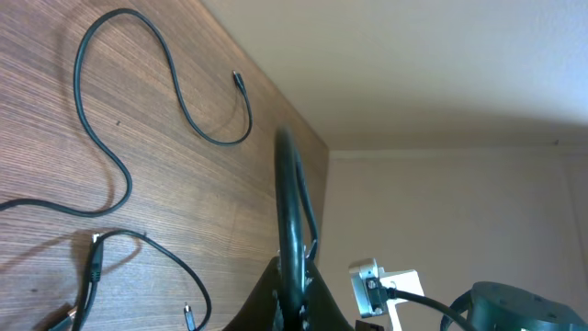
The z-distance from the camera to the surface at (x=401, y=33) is 49.9 centimetres.
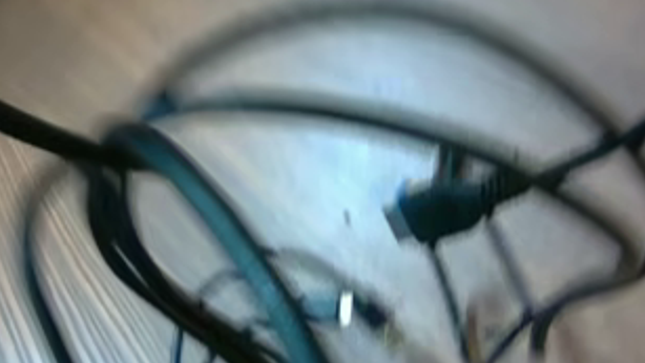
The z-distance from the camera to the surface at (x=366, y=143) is 47.5 centimetres.
